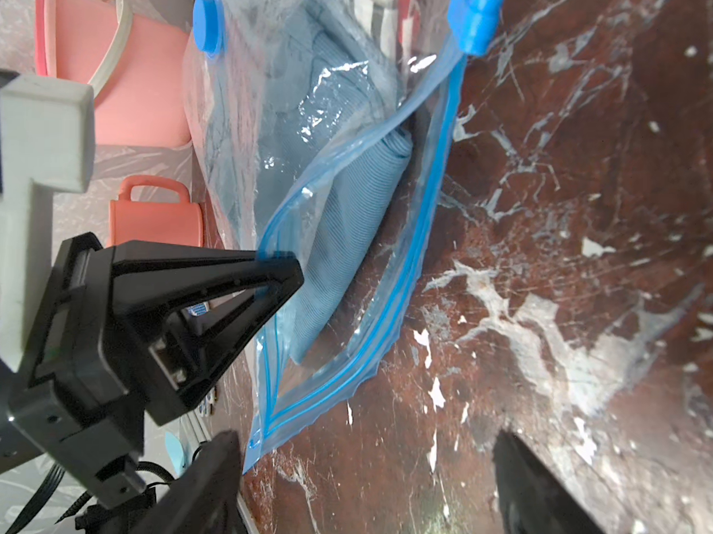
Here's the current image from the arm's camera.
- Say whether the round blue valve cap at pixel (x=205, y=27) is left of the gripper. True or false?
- true
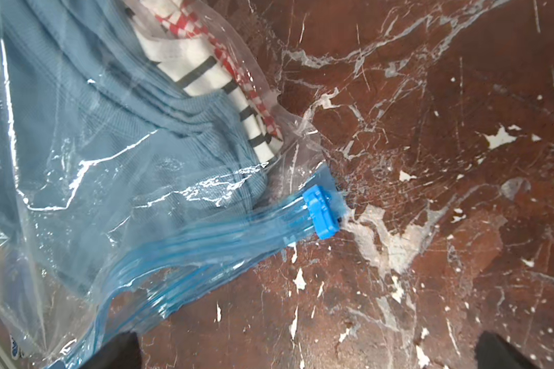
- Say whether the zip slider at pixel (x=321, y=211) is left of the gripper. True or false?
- false
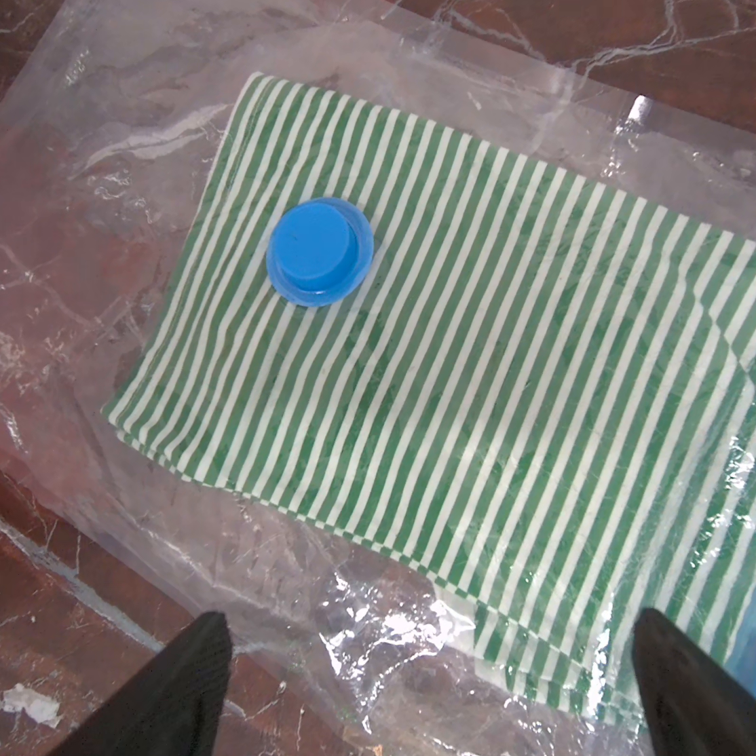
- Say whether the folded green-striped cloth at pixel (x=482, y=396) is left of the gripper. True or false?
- false
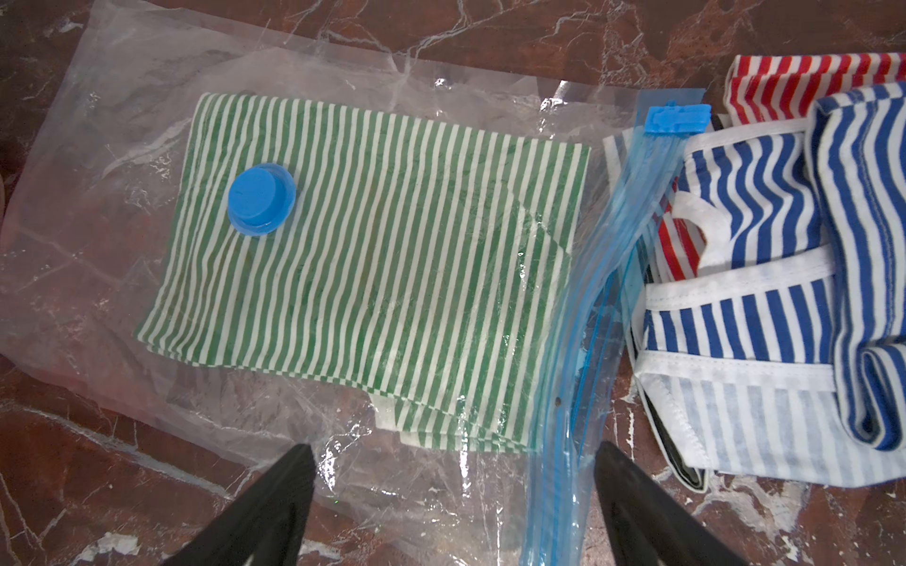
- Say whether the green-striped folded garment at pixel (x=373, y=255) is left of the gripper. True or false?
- true
